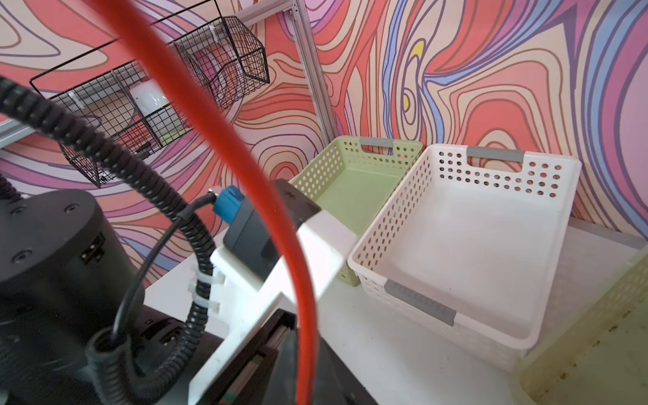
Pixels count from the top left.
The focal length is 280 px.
Q: What's the length of the vector from the spot at column 417, row 359 to the spot at column 609, row 156, in inches? Digits only.
A: 14.1
Q: Does the spot at column 372, row 4 fall at a range of less than 17 inches from the camera? (yes/no)
A: no
Q: Tell me the distance from the viewpoint to the spot at column 395, row 76. I need it in inches. Digits only.
A: 23.3
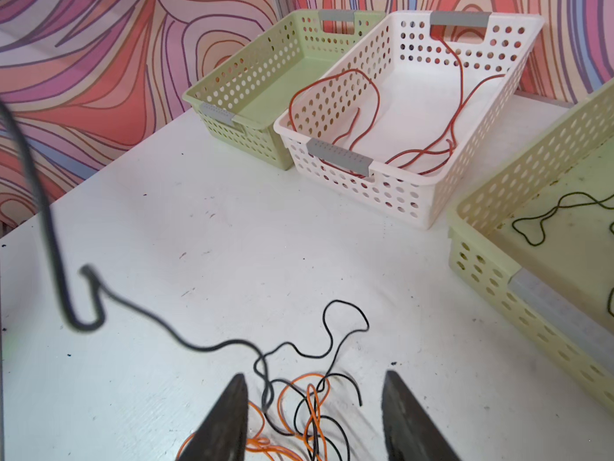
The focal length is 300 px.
Q: What's the length of the vector from the spot at column 428, row 97 to the spot at column 535, row 376, in inches? Digits only.
A: 14.2
Q: Does the spot at column 330, row 253 fall at a range of less than 9.8 inches from the camera? (yes/no)
A: no
Q: Tell me the distance from the viewpoint to the spot at column 535, row 376. I need it in inches. Digits only.
A: 8.9
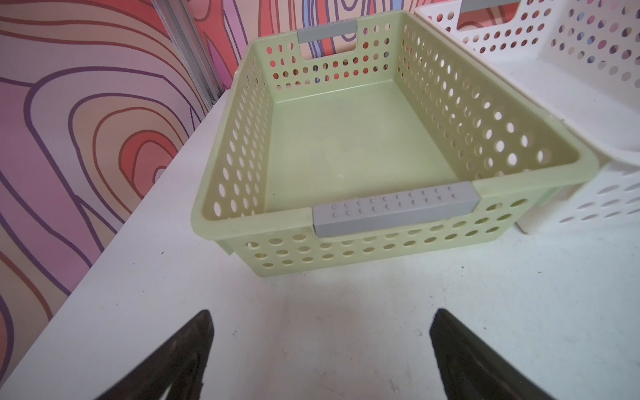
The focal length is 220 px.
Q: What's the length of the vector from the spot at column 326, row 240 to the spot at column 184, row 130, in inches? Digits only.
A: 15.0
Q: Does the spot at column 59, row 279 fall at a range of less than 20 inches from the camera? (yes/no)
A: yes
Q: Tell me the distance from the viewpoint to the spot at column 251, row 380. I need it in inches. Digits only.
A: 5.6
